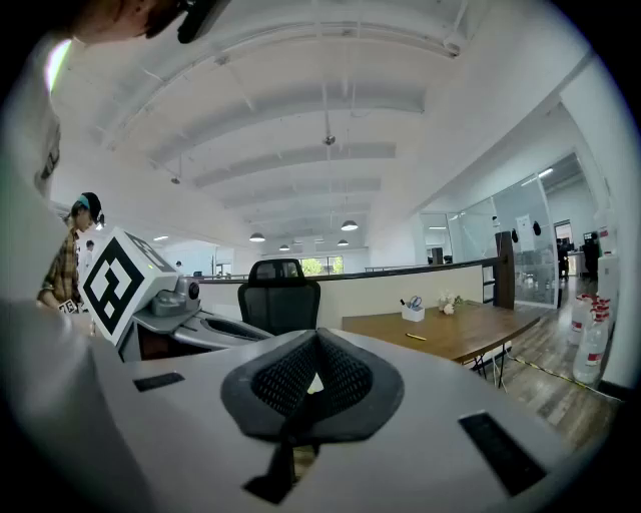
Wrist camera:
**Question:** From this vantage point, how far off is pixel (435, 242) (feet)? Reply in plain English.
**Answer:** The camera depth at pixel (435, 242) is 11.7 ft.

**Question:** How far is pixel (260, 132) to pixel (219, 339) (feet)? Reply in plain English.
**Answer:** Measured point to point, pixel (260, 132) and pixel (219, 339) are 9.9 ft apart.

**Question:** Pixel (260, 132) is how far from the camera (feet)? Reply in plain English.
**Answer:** The z-distance from the camera to pixel (260, 132) is 6.7 ft.

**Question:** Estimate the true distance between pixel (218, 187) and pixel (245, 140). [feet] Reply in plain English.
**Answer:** The distance separating pixel (218, 187) and pixel (245, 140) is roughly 4.8 ft.

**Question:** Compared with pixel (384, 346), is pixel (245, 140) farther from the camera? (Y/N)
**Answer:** Y.

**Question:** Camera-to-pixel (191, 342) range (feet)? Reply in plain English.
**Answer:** Seen from the camera, pixel (191, 342) lies at a depth of 0.3 ft.

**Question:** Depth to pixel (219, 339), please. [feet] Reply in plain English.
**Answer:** Along the camera's viewing axis, pixel (219, 339) is 0.3 ft out.

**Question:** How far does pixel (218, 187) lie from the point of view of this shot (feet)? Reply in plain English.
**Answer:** The estimated depth of pixel (218, 187) from the camera is 9.9 ft.

